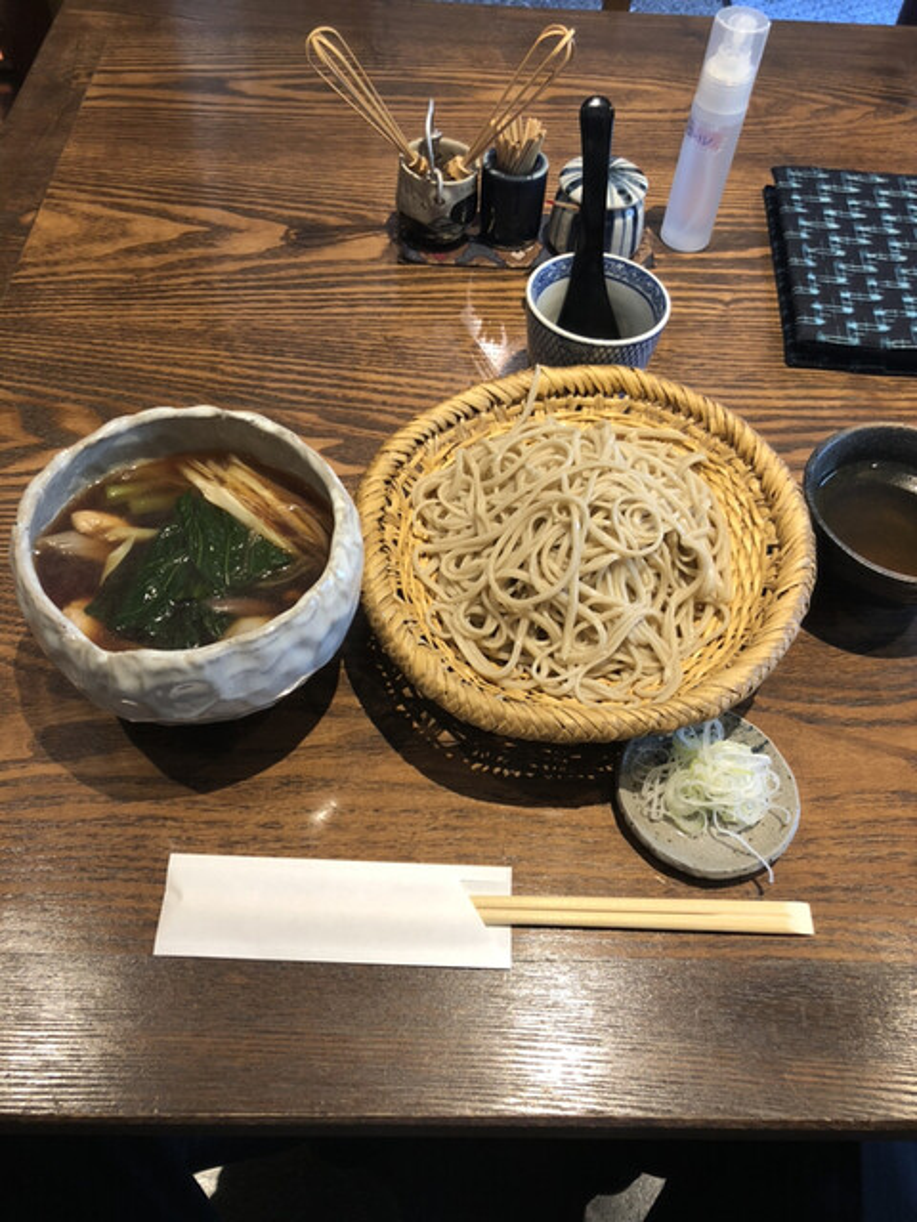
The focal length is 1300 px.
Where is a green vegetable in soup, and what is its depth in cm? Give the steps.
Pixel: (184, 577)
Edge pixels: (107, 627), (255, 531)
Size in the image = √((255 − 107)² + (627 − 531)²) = 176 px
Real size ≈ 9.1 cm
Distance from the camera = focal length × real size / size in the image = 1300 × 9.1 / 176 = 67.2 cm
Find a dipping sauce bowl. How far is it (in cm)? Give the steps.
Pixel: (207, 665)
Edge pixels: (73, 447), (291, 688)
Size in the image = √((291 − 73)² + (688 − 447)²) = 325 px
Real size ≈ 16.0 cm
Distance from the camera = focal length × real size / size in the image = 1300 × 16.0 / 325 = 64.0 cm
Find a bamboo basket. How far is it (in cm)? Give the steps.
Pixel: (725, 474)
Edge pixels: (365, 550), (812, 558)
Size in the image = √((812 − 365)² + (558 − 550)²) = 447 px
Real size ≈ 25.3 cm
Distance from the camera = focal length × real size / size in the image = 1300 × 25.3 / 447 = 73.6 cm
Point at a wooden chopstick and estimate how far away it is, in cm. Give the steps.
Pixel: (644, 911)
Edge pixels: (476, 907), (809, 919)
Size in the image = √((809 − 476)² + (919 − 907)²) = 333 px
Real size ≈ 16.8 cm
Distance from the camera = focal length × real size / size in the image = 1300 × 16.8 / 333 = 65.6 cm
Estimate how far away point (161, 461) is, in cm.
71.9
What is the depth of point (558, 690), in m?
0.705
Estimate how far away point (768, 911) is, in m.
0.661
